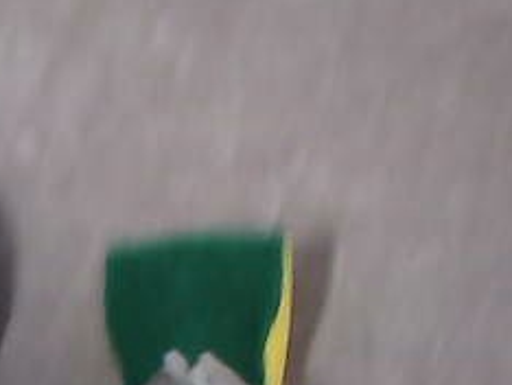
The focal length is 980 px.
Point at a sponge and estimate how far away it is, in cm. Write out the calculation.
Pixel: (211, 289)
Opposite edges: (108, 328), (287, 328)
Size in pixels = 287 - 108 = 179 px
True size ≈ 6.3 cm
Depth = focal length * true size / size in pixels = 980 * 6.3 / 179 = 34.5 cm
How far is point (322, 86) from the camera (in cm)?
41.8
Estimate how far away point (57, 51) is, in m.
0.489
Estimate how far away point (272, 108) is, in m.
0.421
